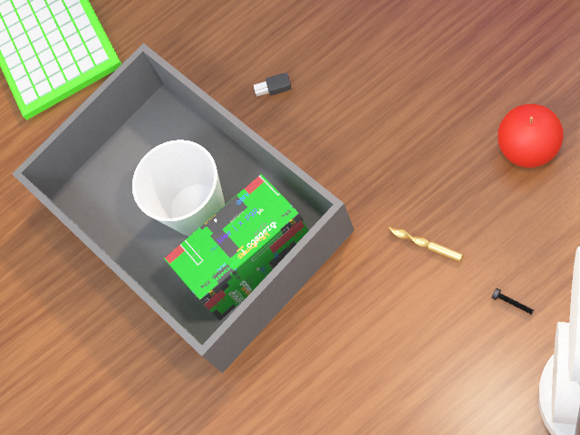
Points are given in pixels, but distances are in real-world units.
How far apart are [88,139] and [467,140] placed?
41.5cm

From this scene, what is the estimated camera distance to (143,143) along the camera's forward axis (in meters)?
1.08

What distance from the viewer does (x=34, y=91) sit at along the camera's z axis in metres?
1.12

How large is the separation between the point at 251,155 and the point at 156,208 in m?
0.12

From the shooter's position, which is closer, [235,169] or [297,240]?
[297,240]

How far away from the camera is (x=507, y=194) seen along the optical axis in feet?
3.22

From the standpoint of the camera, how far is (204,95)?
1007 millimetres

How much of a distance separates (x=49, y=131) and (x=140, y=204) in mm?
220

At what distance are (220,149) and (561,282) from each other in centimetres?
39.0

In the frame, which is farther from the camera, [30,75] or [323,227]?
[30,75]

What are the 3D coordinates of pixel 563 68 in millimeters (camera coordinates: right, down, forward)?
(290, -159, 1019)

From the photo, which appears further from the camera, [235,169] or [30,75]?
[30,75]

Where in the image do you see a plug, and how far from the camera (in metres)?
[274,85], 1.067 metres

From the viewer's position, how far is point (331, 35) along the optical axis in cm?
109.1

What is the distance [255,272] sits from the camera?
962mm

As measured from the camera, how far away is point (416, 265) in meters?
0.97

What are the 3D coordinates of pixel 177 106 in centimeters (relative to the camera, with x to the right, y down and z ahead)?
(-12.9, -12.7, 109.4)

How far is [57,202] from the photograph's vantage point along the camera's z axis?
1079 millimetres
